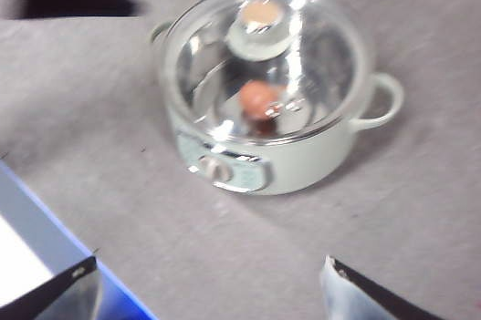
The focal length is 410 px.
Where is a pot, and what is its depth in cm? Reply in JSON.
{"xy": [272, 98], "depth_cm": 44.5}
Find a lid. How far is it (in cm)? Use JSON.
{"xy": [265, 56], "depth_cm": 42.7}
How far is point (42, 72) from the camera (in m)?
0.68
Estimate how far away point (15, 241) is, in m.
0.55
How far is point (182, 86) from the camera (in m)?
0.51
